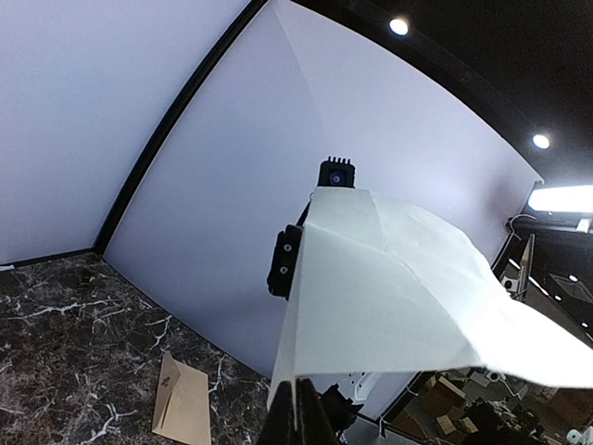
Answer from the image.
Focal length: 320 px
The envelope @ column 182, row 403 lies at a distance from the spot at pixel column 480, row 401 of about 150 inches.
The distance from the camera to the envelope @ column 182, row 403 is 20 inches.
The nearer to the camera, of the spot at pixel column 216, row 37 and the spot at pixel column 95, row 86, is the spot at pixel column 95, row 86.
The 3D distance between the spot at pixel column 304, row 431 and the spot at pixel column 216, row 37 comes to 38 inches.
The depth gap between the spot at pixel column 110, row 201 and the farther spot at pixel column 480, row 401 is 80 inches.
The range from the camera to the spot at pixel column 536, row 393 is 118 inches.
Comparing the spot at pixel column 304, row 431 and the spot at pixel column 38, row 325, the smaller distance from the camera belongs to the spot at pixel column 304, row 431.
